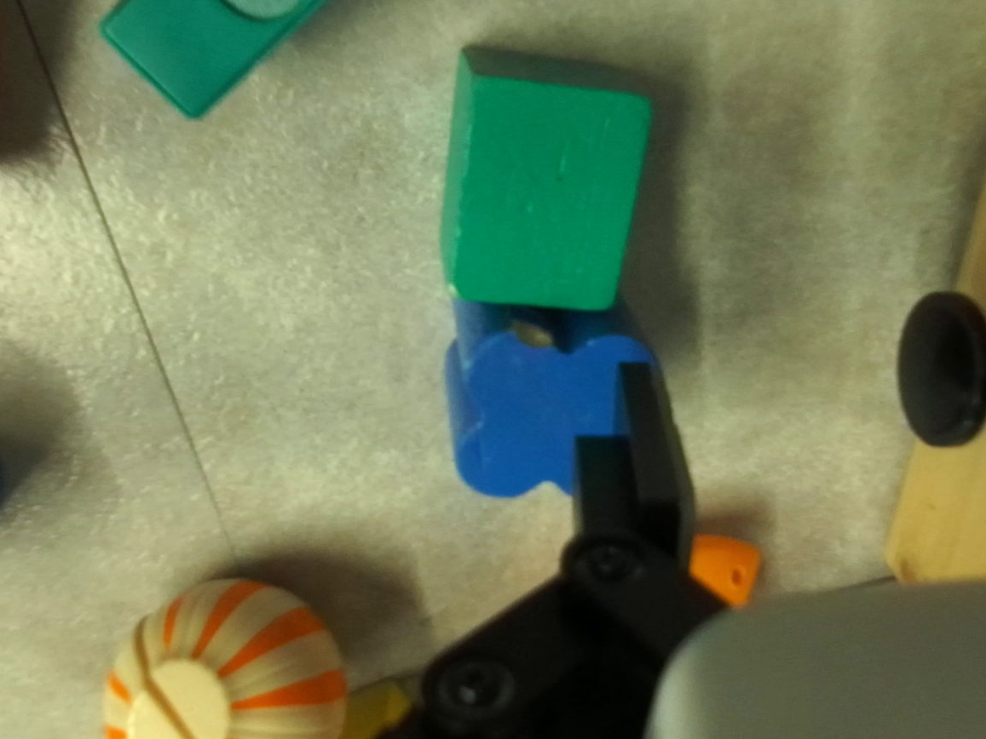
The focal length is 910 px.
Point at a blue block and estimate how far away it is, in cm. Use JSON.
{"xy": [535, 358], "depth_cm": 16.5}
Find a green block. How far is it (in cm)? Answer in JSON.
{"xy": [552, 117], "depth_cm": 15.3}
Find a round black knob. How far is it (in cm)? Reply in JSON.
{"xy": [950, 367], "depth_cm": 17.7}
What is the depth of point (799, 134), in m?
0.194
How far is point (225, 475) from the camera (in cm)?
21.4
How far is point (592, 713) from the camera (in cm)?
10.6
